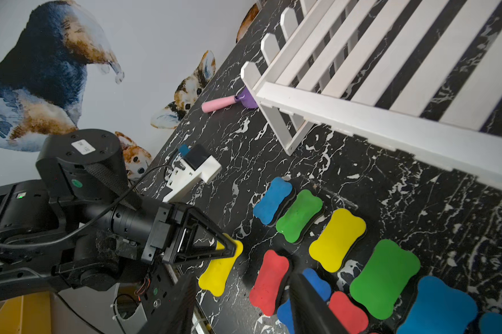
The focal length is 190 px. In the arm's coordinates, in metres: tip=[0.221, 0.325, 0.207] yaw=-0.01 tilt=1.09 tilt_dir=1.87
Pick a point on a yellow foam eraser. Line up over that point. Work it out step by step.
Yellow foam eraser: pixel (345, 228)
Where the gripper would land: (321, 292)
Offset right in the picture ~ 0.045 m
Offset up in the picture ~ 0.063 m
Picture right, in the arm's axes = (cos(yaw), sin(yaw)) = (cos(-0.01), sin(-0.01)) = (1.000, -0.010)
Picture up, in the arm's axes = (-sin(yaw), cos(yaw)) = (0.010, 1.000)
Move = offset right * picture right + offset up * picture up = 0.045 * (1.000, -0.010) + 0.063 * (0.010, 1.000) = (0.046, 0.063) m
Target = tip + move = (0.221, 0.325) + (0.046, 0.063) = (0.267, 0.388) m
Distance to move = sqrt(0.046**2 + 0.063**2) = 0.078 m
Already lined up (within 0.02 m)? 0.078 >= 0.02, so no
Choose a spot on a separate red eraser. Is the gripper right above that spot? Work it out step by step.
Separate red eraser: pixel (265, 294)
Where the gripper would land: (321, 292)
Offset right in the picture ~ -0.068 m
Offset up in the picture ~ -0.003 m
Picture right, in the arm's axes = (cos(yaw), sin(yaw)) = (cos(-0.01), sin(-0.01)) = (1.000, -0.010)
Picture up, in the arm's axes = (-sin(yaw), cos(yaw)) = (0.010, 1.000)
Move = offset right * picture right + offset up * picture up = -0.068 * (1.000, -0.010) + (-0.003) * (0.010, 1.000) = (-0.068, -0.002) m
Target = tip + move = (0.221, 0.325) + (-0.068, -0.002) = (0.153, 0.323) m
Distance to move = sqrt((-0.068)**2 + (-0.002)**2) = 0.068 m
Lined up (within 0.02 m)? 0.068 >= 0.02, so no
